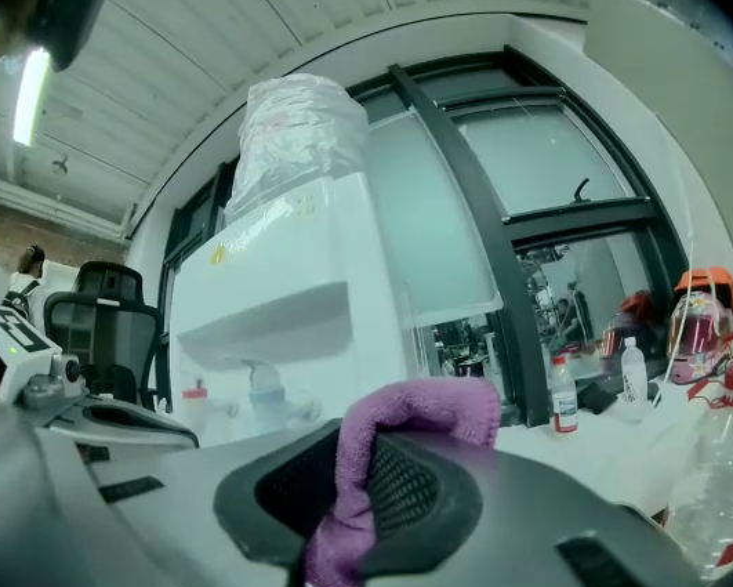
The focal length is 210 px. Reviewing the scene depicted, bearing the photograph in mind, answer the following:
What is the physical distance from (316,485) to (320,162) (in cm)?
33.8

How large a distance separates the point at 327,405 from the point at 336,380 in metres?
0.02

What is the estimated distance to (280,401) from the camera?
0.12 m

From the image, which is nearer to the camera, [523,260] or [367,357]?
[367,357]

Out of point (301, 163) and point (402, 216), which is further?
point (402, 216)

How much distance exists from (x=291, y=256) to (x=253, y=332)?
0.10 m

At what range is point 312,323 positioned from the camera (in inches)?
6.71

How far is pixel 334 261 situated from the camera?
0.461 ft

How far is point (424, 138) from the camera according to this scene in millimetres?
959

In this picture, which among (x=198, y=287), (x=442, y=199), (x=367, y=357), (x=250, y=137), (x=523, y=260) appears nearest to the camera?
(x=367, y=357)

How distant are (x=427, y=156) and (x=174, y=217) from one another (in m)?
2.60

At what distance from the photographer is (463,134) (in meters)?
0.81

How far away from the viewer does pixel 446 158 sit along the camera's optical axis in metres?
0.81

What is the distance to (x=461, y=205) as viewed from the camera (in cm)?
81.5

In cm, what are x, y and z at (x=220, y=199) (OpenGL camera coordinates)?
(-121.3, 81.6, -146.8)

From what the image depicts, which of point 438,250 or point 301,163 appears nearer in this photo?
point 301,163

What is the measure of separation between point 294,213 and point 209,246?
0.13 meters

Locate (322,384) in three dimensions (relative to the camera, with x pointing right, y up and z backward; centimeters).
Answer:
(-3.6, -7.4, -15.7)

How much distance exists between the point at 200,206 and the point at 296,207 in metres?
2.53

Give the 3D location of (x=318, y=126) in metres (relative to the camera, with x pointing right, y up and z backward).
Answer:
(-0.074, 0.272, -0.288)

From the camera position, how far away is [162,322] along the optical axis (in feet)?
4.64

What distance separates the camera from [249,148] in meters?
0.30

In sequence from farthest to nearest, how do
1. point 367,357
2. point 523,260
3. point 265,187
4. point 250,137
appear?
point 523,260 > point 250,137 > point 265,187 > point 367,357
